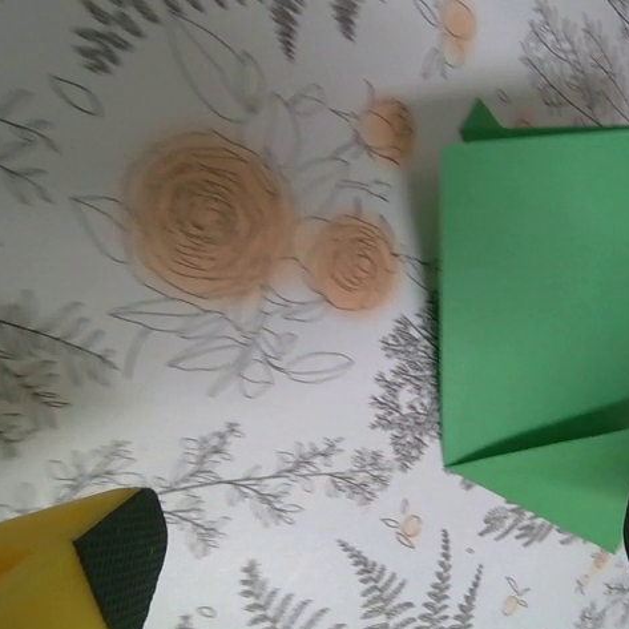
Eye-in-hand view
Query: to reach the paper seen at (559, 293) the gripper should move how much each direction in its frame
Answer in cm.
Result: 5.5 centimetres to the right, 0.6 centimetres up and 8.6 centimetres forward
